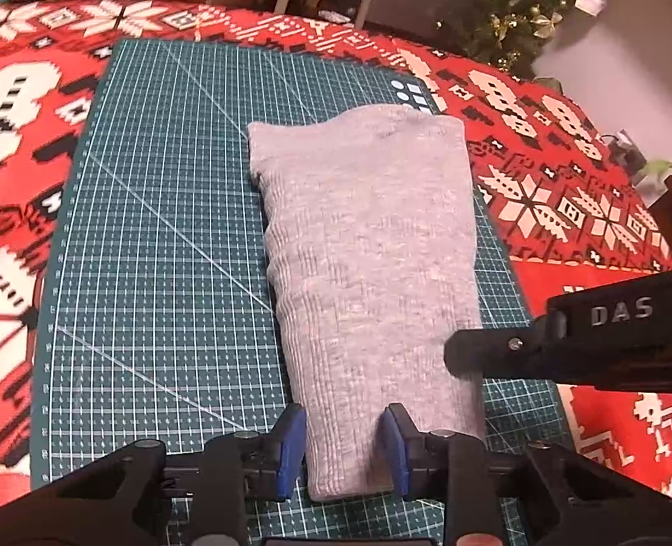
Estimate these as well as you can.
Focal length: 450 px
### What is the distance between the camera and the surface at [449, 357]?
It's roughly 188 millimeters from the lens.

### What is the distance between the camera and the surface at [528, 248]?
It's roughly 332 millimeters from the lens.

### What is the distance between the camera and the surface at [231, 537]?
It's roughly 60 millimeters from the lens.

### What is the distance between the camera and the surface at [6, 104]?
It's roughly 246 millimeters from the lens.

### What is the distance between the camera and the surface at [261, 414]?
It's roughly 196 millimeters from the lens.

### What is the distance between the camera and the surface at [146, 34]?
It's roughly 342 millimeters from the lens.

